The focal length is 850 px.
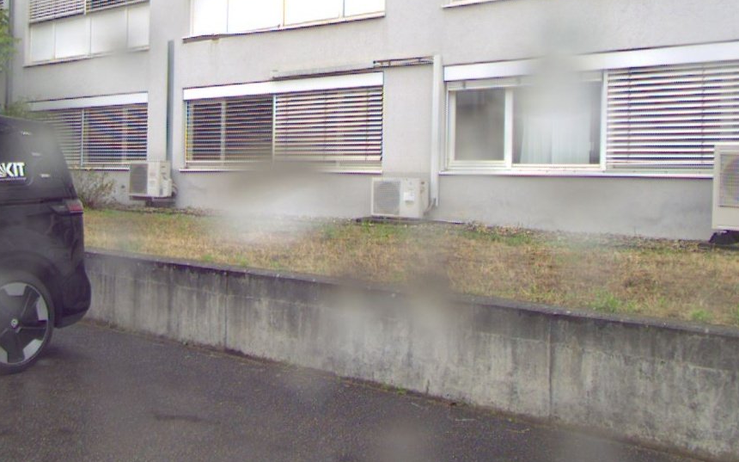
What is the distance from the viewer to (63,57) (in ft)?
55.4

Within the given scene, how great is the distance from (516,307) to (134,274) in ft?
11.8

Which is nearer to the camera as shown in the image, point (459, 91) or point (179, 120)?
point (459, 91)

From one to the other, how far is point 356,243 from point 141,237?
2213 millimetres

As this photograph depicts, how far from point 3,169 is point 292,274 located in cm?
232

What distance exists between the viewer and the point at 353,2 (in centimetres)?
1281

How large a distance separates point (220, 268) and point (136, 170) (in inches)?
335

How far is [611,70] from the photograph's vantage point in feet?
35.2

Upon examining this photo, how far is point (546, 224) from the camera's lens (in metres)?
10.9

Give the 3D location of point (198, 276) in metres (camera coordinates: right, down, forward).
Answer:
(-1.45, 0.38, 7.09)

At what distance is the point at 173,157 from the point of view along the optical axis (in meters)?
15.0

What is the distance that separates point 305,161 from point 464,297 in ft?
26.6

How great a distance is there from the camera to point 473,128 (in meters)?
13.8

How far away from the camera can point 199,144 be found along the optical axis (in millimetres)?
14757

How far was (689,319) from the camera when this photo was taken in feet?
17.3

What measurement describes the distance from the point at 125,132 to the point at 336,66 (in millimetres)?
5388

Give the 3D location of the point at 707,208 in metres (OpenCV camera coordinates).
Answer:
(3.46, -0.25, 9.73)

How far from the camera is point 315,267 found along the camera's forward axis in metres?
6.74

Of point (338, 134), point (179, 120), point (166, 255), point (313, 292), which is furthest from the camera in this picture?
point (179, 120)

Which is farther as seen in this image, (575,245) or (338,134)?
(338,134)

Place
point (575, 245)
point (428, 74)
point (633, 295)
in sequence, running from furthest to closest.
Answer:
point (428, 74)
point (575, 245)
point (633, 295)

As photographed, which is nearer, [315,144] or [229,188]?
[315,144]

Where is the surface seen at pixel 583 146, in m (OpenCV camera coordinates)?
(2.62, -1.03, 11.30)
